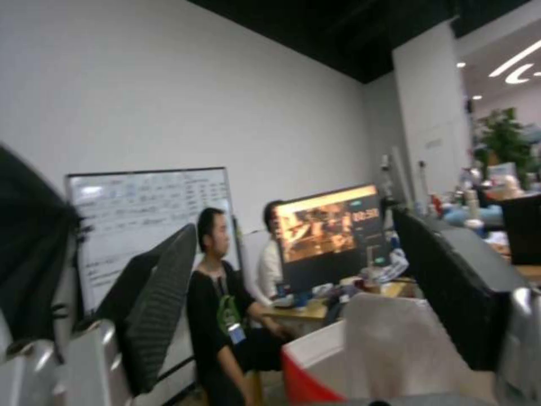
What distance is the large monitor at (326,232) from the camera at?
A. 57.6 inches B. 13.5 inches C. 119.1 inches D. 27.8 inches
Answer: A.
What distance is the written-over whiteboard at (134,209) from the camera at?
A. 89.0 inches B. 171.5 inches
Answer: A.
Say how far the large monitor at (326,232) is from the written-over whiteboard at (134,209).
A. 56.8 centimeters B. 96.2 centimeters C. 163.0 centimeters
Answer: C.
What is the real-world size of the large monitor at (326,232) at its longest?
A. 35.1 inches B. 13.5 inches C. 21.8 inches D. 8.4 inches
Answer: C.
